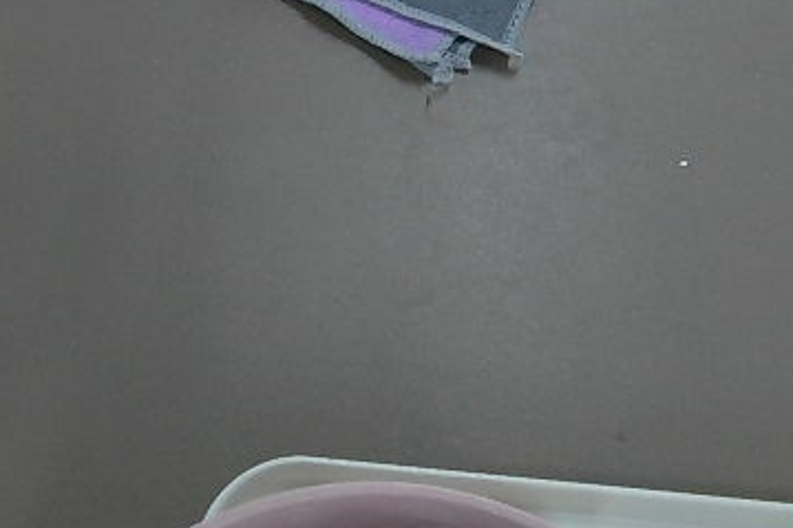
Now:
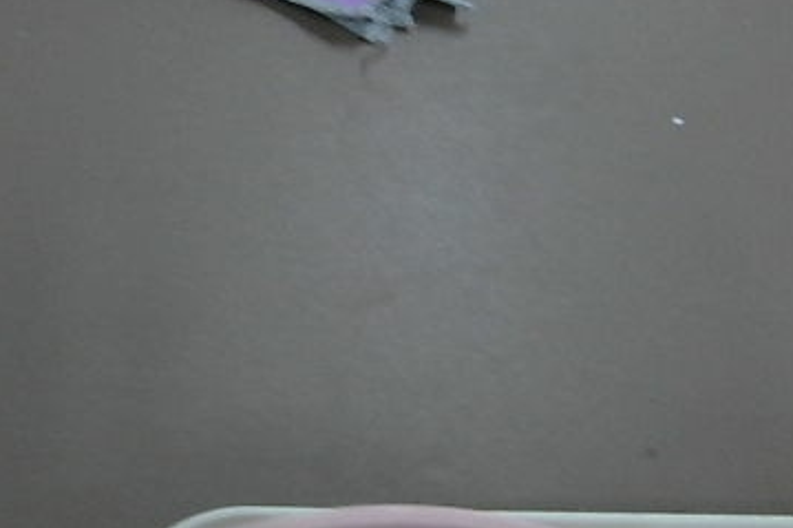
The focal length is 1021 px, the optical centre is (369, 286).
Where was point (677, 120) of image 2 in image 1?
[684, 162]
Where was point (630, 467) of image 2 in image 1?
[603, 447]
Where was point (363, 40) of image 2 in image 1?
[429, 80]
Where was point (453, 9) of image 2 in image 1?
[507, 57]
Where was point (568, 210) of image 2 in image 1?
[581, 237]
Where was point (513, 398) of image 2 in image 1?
[519, 387]
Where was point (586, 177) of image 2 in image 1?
[599, 209]
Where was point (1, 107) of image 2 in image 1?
[140, 124]
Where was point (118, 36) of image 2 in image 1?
[233, 67]
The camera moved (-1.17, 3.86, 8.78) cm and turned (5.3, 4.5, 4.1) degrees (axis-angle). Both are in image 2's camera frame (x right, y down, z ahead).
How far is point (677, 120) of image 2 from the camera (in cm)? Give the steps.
In image 1: (684, 162)
Lens distortion: small
Corrected for the turn = (684, 162) rotated by (-5.3, -4.5, -4.1) degrees = (590, 240)
Disparity in y = 240 - 120 = 120 px
Pixels from centre = 240 - 286 = -46 px
Depth = (focal length * move down - pixels from centre * move ahead) / disparity = (1021 * 3.86 - (-46) * 8.78) / 120 = (3941.06 - (-403.88)) / 120 = 4344.94 / 120 = 36.2 cm
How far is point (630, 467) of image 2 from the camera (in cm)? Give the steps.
In image 1: (603, 447)
Lens distortion: small
Corrected for the turn = (603, 447) rotated by (-5.3, -4.5, -4.1) degrees = (538, 528)
Disparity in x = 538 - 630 = -92 px
Pixels from centre = 538 - 369 = 169 px
Depth = (focal length * move right - pixels from centre * move ahead) / disparity = (1021 * (-1.17) - 169 * 8.78) / (-92) = (-1194.57 - 1483.82) / (-92) = -2678.39 / (-92) = 29.1 cm
